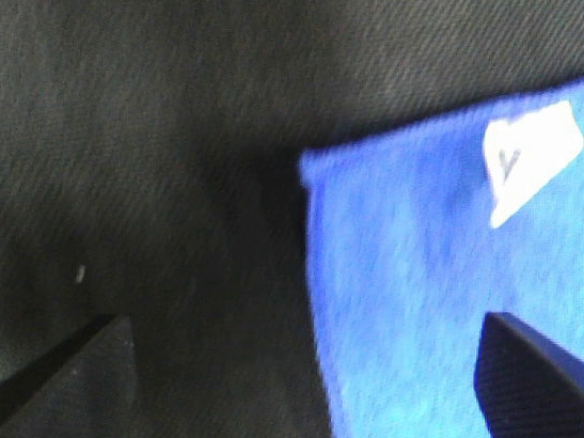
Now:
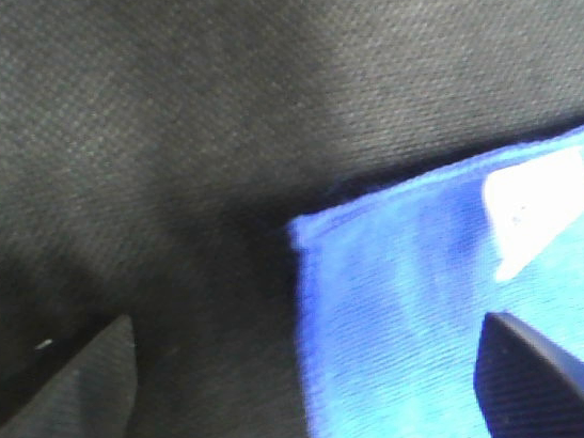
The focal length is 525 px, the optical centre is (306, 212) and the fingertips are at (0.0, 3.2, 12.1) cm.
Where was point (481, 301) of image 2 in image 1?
[474, 247]
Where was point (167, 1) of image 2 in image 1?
out of view
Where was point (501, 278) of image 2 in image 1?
[494, 226]
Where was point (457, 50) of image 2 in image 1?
[459, 8]
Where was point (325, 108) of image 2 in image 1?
[334, 61]
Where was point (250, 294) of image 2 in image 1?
[262, 232]
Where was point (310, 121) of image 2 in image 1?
[321, 73]
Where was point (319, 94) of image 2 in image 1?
[330, 47]
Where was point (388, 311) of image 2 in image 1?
[387, 253]
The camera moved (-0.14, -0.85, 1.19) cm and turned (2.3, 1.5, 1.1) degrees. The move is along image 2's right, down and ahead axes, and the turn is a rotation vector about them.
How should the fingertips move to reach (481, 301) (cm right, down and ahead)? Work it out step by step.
Same point in image 1: (474, 247)
Lens distortion: small
Corrected for the turn = (474, 247) rotated by (-2.3, -1.5, -1.1) degrees = (460, 265)
Shift in y = 265 − 301 = -36 px
Pixels from centre = 265 − 212 = 53 px
Depth = (focal length × move down − pixels from centre × move ahead) / shift = (525 × (-0.85) − 53 × 1.19) / (-36) = (-446.25 − 63.07) / (-36) = -509.32 / (-36) = 14.1 cm
Right of the camera = (x − centre x) × depth / focal length = (481 − 306) × 14.1 / 525 = 4.7 cm
Down from the camera = (y − centre y) × depth / focal length = (301 − 212) × 14.1 / 525 = 2.4 cm
Offset = (right, down, depth) − fingertips = (4.7, 2.4, 14.1) − (0.0, 3.2, 12.1) = (4.7, -0.8, 2.0) cm
Between the fingers? no
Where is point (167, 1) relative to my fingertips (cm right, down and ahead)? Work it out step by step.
Same point in image 1: out of view, so can't triangulate
Depth ≈ 11.1 cm
Right of the camera = (x − centre x) × depth / focal length = (167 − 306) × 11.1 / 525 = -2.9 cm
Down from the camera = (y − centre y) × depth / focal length = (1 − 212) × 11.1 / 525 = -4.5 cm
Offset = (right, down, depth) − fingertips = (-2.9, -4.5, 11.1) − (0.0, 3.2, 12.1) = (-2.9, -7.7, -1.0) cm
Between the fingers? no
